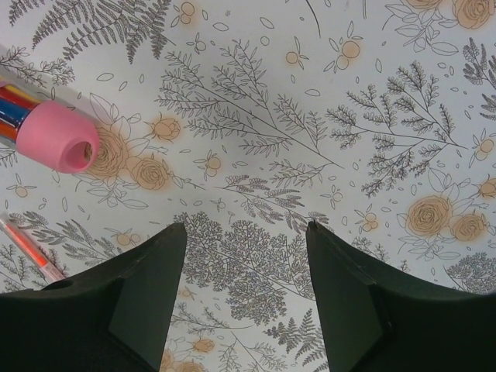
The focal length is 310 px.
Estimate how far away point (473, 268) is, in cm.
28.6
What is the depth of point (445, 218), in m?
0.266
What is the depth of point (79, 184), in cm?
24.7
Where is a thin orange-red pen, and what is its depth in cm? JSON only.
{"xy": [29, 248], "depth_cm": 25.8}
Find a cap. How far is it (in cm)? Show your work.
Location: (56, 136)
Edges: (46, 165), (73, 111)
Span in the image = sqrt((73 - 46)**2 + (165 - 111)**2) = 60 px
Real span ~ 4.1 cm
Distance = focal length * real span / span in the image = 310 * 4.1 / 60 = 21.2 cm
